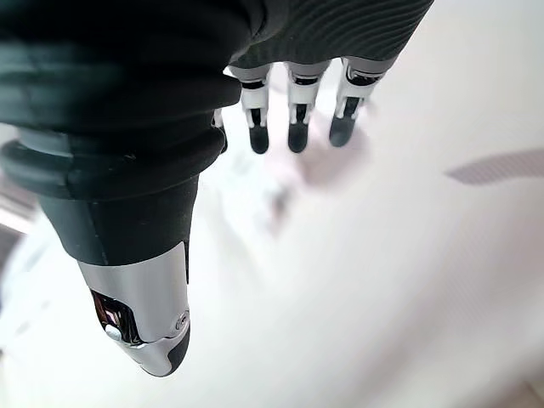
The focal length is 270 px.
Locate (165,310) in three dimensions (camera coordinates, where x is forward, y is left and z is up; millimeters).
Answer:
(76, 27, -27)

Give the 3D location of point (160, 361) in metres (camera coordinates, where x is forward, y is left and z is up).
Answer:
(0.086, 0.032, -0.046)

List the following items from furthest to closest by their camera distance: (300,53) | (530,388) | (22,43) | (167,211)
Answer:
(530,388) → (300,53) → (167,211) → (22,43)

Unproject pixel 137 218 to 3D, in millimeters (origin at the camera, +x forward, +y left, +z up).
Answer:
(59, 27, 0)

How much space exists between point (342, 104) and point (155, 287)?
0.456ft

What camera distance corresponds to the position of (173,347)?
8.6 centimetres

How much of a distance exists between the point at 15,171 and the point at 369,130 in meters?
0.317

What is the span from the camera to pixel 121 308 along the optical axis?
7.0cm

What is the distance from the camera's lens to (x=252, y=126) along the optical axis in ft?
0.546

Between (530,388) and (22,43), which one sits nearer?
(22,43)

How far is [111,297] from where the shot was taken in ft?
0.224

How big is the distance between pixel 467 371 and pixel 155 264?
0.970 feet

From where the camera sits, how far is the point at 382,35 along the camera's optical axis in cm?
8.9

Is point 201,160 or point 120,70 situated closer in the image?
point 120,70

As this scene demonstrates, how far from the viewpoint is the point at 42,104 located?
0.143 ft

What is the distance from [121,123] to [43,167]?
17mm

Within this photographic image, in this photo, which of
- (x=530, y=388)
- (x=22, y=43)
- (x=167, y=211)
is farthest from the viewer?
(x=530, y=388)

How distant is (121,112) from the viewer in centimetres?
4.5

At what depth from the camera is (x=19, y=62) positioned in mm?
41

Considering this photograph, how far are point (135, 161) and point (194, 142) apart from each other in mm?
14

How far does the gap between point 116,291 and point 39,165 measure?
3.4 centimetres

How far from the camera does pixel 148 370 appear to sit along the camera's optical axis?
0.295 ft

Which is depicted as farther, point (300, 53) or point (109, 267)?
point (300, 53)
